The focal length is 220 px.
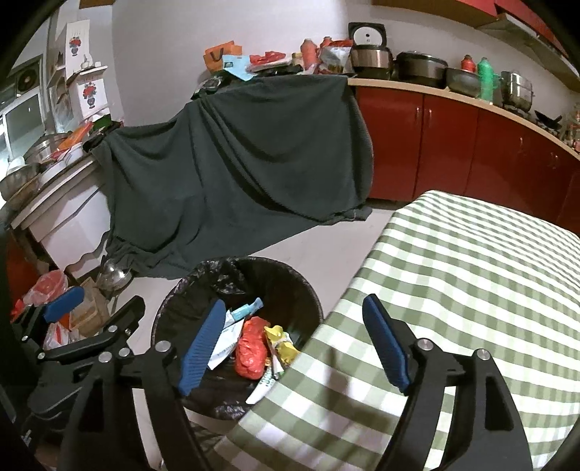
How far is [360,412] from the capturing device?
11.0 cm

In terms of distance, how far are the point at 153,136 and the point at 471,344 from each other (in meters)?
1.654

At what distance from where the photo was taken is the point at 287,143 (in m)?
1.143

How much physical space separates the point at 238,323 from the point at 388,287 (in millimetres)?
223

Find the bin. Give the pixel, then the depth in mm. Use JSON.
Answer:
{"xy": [167, 311], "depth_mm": 268}

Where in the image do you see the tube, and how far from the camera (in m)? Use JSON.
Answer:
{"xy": [248, 309], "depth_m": 0.325}

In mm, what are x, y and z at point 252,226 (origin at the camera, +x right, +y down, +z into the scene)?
(-242, -103, 1301)

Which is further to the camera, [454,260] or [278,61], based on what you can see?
[278,61]

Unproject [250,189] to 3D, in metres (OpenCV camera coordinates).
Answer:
(-0.265, -0.337, 1.337)

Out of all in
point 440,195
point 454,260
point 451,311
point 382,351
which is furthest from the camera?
point 440,195

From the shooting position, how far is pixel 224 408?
0.167 meters

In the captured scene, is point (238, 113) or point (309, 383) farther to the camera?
point (238, 113)

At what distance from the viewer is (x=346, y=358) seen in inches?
5.58

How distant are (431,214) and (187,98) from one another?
2202mm

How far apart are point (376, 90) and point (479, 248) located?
101.9 cm

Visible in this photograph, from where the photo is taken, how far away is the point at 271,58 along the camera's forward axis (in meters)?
1.042

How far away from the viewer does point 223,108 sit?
111.2 cm

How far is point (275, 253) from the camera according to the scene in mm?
1121

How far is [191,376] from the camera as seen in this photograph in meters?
0.064

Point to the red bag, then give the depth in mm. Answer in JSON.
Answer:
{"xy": [250, 347], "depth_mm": 276}

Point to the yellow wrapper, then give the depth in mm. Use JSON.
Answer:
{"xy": [283, 346], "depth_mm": 264}
